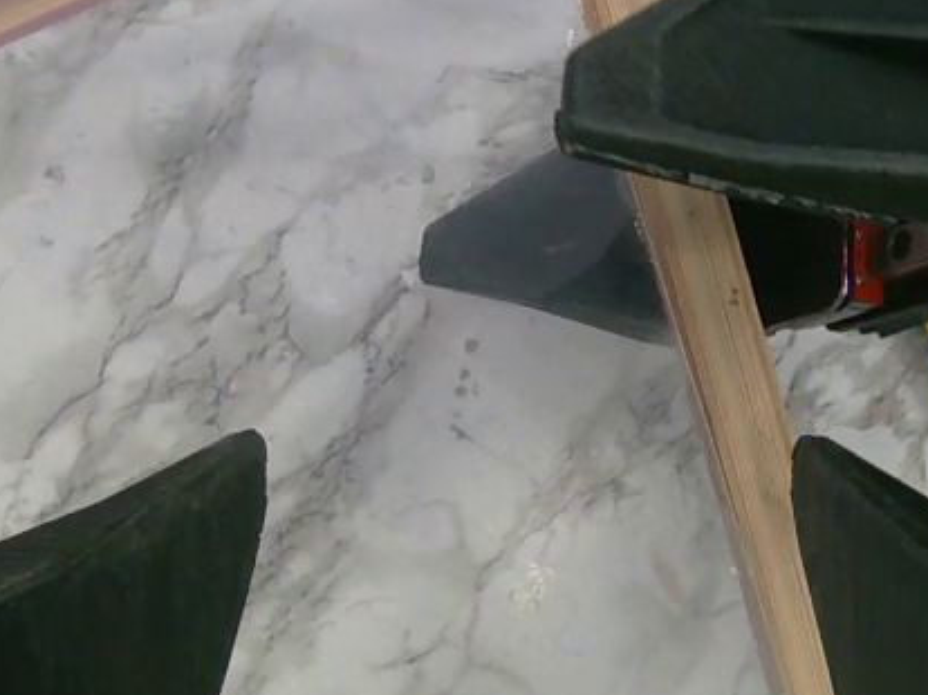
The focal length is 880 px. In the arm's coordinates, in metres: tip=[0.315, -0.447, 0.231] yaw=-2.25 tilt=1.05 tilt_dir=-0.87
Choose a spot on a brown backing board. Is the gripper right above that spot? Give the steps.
Brown backing board: at (687, 223)
Going straight down, the gripper lands at: (383, 467)
Error right in the picture ≈ 0.042 m
Error up in the picture ≈ 0.050 m
Picture right, in the arm's axes = (cos(yaw), sin(yaw)) = (cos(-2.25), sin(-2.25)) = (-0.628, -0.778)
Picture up, in the arm's axes = (-sin(yaw), cos(yaw)) = (0.778, -0.628)
Move = error right × picture right + error up × picture up = 0.042 × (-0.628, -0.778) + 0.050 × (0.778, -0.628) = (0.013, -0.064) m
Target = tip + move = (0.315, -0.447) + (0.013, -0.064) = (0.328, -0.511) m
Distance to move = √(0.013² + (-0.064)²) = 0.065 m
Lined up (within 0.02 m)? 0.065 ≥ 0.02, so no
